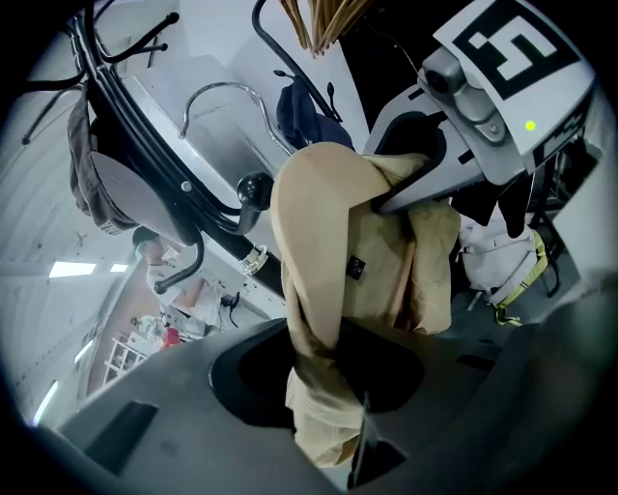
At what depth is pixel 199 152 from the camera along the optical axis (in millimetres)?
314

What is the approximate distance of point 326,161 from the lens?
0.309ft

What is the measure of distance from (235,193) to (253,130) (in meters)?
0.273

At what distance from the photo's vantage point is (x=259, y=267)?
0.194 metres

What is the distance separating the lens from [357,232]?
0.126 meters

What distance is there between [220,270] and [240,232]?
81.6 cm

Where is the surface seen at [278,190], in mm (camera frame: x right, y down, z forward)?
(-18, -31, 78)

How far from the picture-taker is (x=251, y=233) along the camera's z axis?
38.9cm

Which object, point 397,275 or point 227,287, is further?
point 227,287

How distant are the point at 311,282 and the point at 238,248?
5.44 inches

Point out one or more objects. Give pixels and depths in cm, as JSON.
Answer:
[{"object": "tan garment", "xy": [319, 214], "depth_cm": 8.8}]

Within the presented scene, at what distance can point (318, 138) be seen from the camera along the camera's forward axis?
0.966 feet

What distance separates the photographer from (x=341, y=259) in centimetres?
9.1

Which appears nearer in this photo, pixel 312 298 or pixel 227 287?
pixel 312 298

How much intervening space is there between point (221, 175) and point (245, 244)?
0.327 meters

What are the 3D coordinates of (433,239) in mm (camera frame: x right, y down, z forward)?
(132, -8, 130)

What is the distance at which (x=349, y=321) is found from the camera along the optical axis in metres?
0.089
